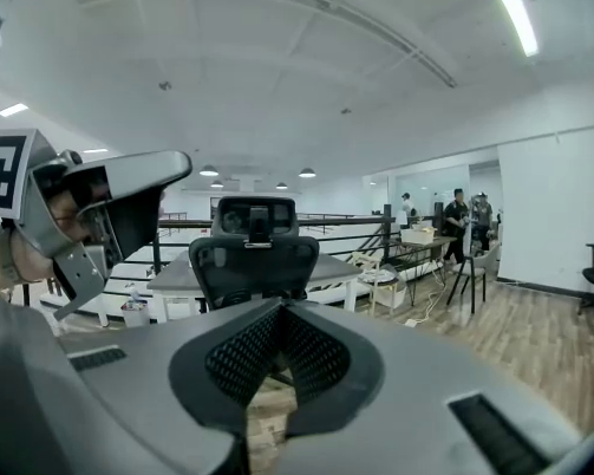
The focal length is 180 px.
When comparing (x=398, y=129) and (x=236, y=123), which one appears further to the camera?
(x=236, y=123)

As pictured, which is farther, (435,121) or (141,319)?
(435,121)

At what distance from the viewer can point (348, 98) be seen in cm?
296.5

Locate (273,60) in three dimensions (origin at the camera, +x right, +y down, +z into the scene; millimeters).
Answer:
(-315, -2721, 1930)

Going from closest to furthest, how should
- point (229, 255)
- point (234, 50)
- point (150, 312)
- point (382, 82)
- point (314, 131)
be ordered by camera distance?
1. point (229, 255)
2. point (150, 312)
3. point (234, 50)
4. point (382, 82)
5. point (314, 131)

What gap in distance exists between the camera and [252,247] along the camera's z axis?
591 mm

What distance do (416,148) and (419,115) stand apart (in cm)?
65.8

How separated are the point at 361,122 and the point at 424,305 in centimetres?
421.1

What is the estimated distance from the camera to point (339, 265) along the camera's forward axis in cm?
120.4

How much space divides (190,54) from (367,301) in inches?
170.07

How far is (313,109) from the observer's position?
11.133 ft

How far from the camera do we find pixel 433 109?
2305 mm

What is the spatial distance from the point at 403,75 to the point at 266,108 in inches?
112.72

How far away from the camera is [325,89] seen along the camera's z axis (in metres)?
2.689

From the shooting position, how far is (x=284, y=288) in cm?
77.9

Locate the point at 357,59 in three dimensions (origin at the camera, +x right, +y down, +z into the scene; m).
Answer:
(1.016, -2.679, 1.873)

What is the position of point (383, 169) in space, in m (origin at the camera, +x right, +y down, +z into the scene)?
(2.035, -1.519, 3.742)

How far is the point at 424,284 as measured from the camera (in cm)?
249.5

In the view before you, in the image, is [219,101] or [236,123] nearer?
[219,101]

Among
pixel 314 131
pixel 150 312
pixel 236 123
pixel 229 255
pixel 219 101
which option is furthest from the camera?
pixel 314 131

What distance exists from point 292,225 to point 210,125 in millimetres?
4687

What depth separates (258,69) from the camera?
2.094 m

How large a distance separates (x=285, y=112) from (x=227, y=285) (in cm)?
420.1
